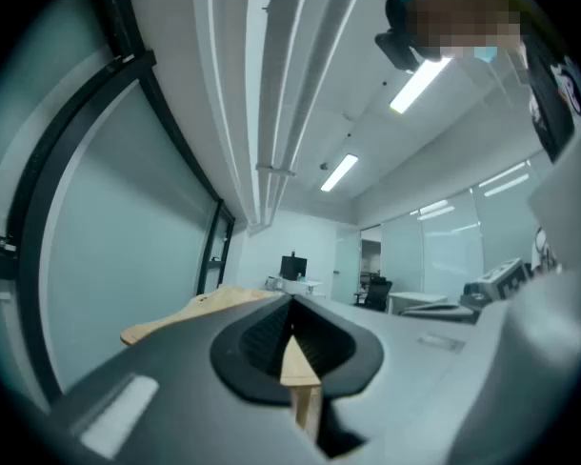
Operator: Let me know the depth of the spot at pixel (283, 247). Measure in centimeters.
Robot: 395.9 centimeters.
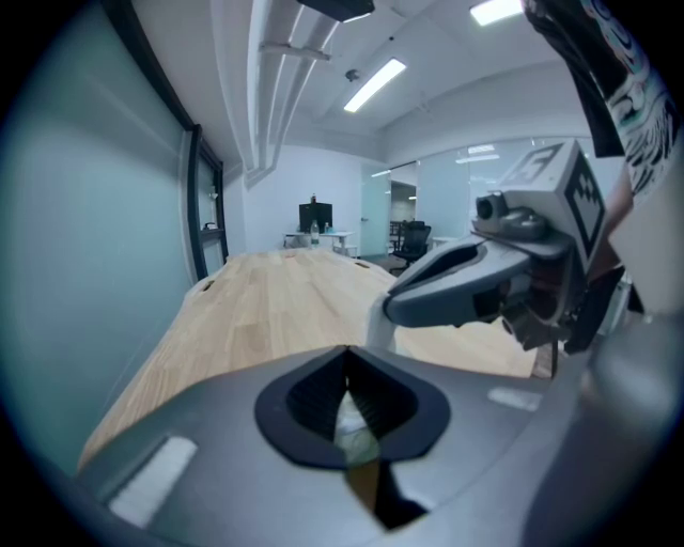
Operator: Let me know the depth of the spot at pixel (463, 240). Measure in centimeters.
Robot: 13.0 centimeters.
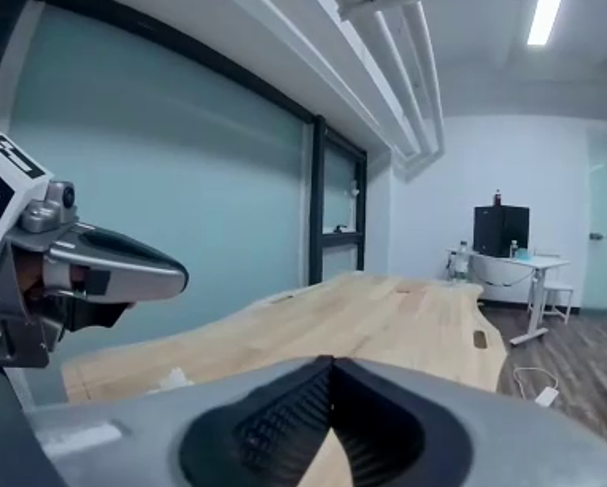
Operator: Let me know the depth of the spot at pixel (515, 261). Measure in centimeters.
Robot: 170.9 centimeters.
